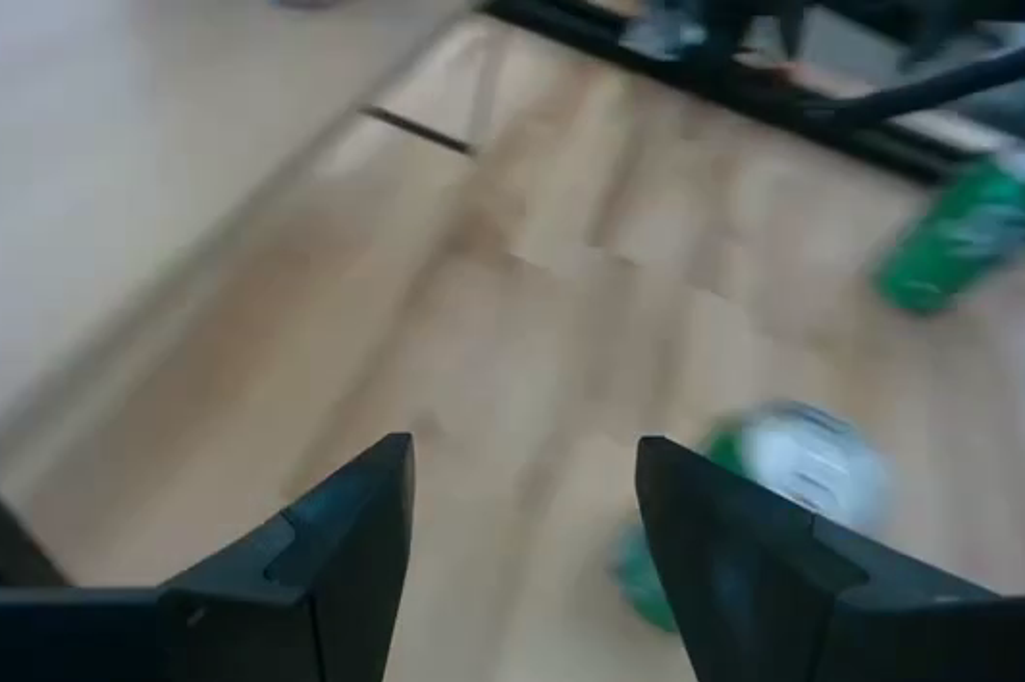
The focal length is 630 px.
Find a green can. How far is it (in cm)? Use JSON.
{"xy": [1000, 205], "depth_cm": 40.3}
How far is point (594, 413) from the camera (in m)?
0.365
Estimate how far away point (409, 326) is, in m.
0.375
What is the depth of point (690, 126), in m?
0.585
